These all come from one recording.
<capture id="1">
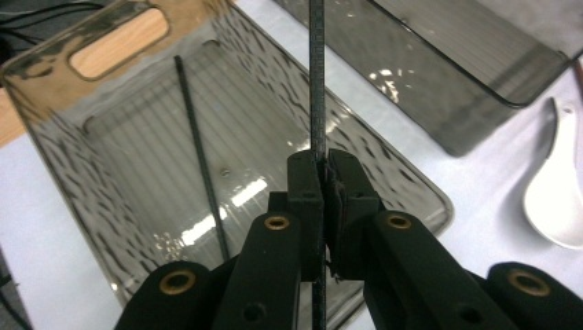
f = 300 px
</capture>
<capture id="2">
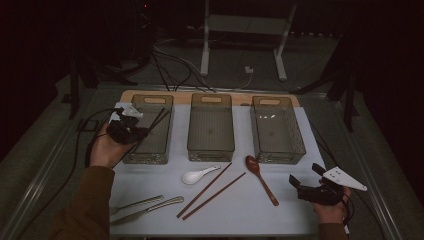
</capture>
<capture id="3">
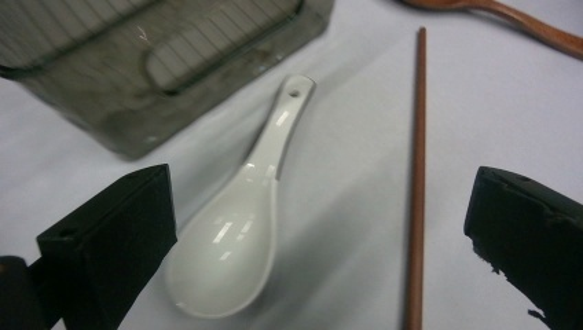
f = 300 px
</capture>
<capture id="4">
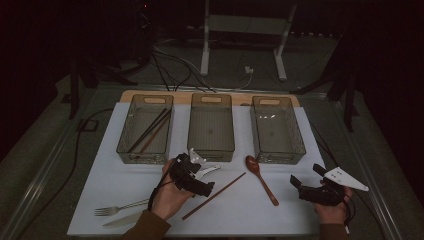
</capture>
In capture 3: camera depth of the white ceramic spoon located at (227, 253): 0.141 meters
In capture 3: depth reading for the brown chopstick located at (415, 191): 0.159 meters
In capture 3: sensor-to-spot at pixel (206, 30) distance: 0.187 meters
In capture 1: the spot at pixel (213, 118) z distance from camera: 0.262 meters
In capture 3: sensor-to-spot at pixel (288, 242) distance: 0.148 meters
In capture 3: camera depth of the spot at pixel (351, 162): 0.164 meters
